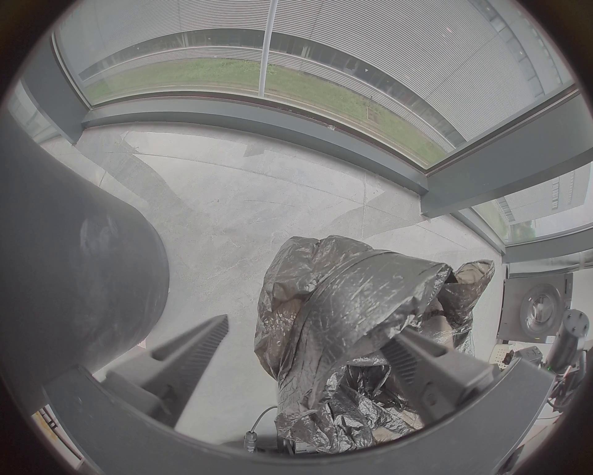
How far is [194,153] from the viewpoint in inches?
13.64

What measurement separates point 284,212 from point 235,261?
16.0 centimetres

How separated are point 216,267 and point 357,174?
460 millimetres

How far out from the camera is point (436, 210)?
441 millimetres

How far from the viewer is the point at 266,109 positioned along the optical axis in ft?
1.19

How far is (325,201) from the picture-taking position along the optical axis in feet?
1.34

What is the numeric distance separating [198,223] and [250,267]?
15.7 centimetres

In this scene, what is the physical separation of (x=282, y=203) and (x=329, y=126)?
0.896 ft

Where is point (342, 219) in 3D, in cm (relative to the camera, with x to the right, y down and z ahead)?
(12.2, -5.1, 41.4)

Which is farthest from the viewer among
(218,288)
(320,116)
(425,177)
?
(425,177)

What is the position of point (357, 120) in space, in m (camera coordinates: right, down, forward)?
(0.203, -0.400, 0.445)

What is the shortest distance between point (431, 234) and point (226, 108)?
79.8 cm

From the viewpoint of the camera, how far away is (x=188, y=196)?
329 millimetres

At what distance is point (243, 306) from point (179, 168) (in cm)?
37.4

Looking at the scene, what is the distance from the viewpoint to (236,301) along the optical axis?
32.2cm

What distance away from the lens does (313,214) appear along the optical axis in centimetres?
39.6

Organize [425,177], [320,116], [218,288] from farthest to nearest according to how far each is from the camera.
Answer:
[425,177] > [320,116] > [218,288]

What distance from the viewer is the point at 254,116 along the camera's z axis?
351 mm

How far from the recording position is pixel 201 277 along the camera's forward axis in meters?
0.31

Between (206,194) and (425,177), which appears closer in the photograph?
(206,194)

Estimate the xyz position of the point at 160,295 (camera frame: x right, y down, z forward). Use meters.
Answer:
(-0.268, 0.111, 0.246)

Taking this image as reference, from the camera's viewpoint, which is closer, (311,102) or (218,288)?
(218,288)

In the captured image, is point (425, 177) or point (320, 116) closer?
point (320, 116)
